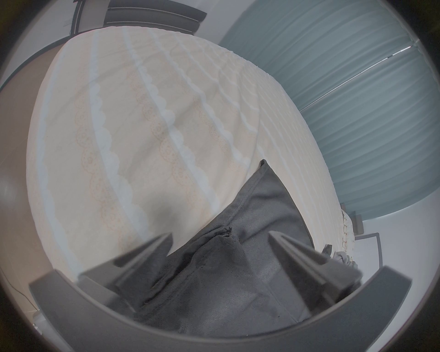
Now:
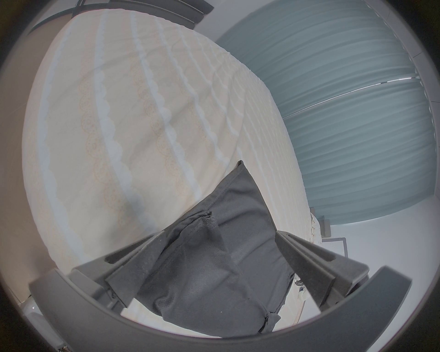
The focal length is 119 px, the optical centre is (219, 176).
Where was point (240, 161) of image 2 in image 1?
[263, 161]
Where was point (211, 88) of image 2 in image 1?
[218, 85]
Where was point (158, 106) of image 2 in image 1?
[159, 109]
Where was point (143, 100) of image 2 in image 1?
[142, 105]
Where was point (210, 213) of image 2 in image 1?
[229, 229]
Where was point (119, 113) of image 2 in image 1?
[116, 122]
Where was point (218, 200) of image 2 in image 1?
[241, 210]
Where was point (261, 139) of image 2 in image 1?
[282, 135]
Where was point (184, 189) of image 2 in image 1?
[198, 200]
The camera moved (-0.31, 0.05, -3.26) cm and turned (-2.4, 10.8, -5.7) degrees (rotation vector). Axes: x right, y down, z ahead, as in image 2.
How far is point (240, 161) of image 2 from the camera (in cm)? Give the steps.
Same point in image 1: (263, 161)
Lens distortion: small
Without the rotation = (263, 161) rotated by (2.4, -10.8, 5.7) degrees = (241, 160)
Parallax in x = 241 − 240 = 1 px, too small to triangulate
Depth by eye ≈ 25.2 cm
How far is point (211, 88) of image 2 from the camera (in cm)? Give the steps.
Same point in image 1: (218, 85)
Lens distortion: too large to triangulate
Depth by eye ≈ 24.9 cm
